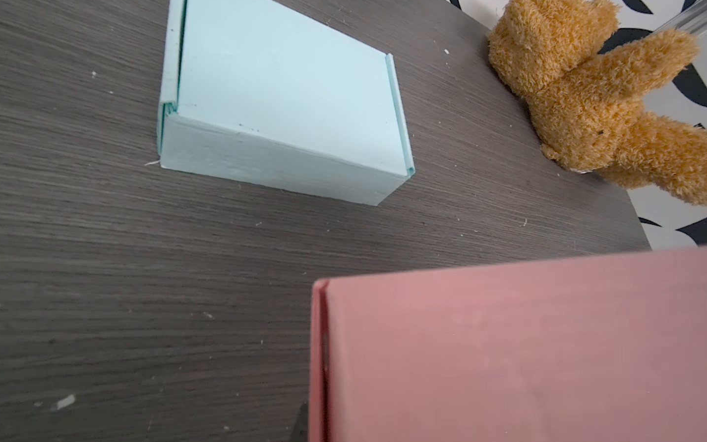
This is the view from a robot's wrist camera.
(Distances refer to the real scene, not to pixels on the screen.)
Based on this photo, what's the distance between pixel (15, 369) and pixel (40, 133)? Roughly is fine.
About 10 centimeters
Based on this photo, what's the distance between pixel (559, 53) and pixel (181, 288)? Roughly is fine.
About 44 centimeters
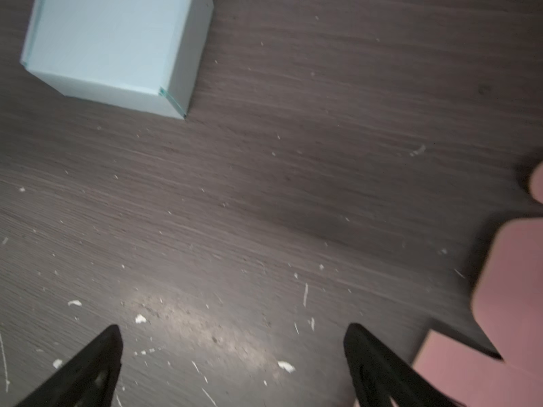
Based on this photo, what's the distance between pixel (212, 103) and pixel (187, 348)? Roughly is fine.
About 21 centimeters
Based on this photo, what's the distance between pixel (472, 20) and pixel (490, 391)? Roughly is fine.
About 25 centimeters
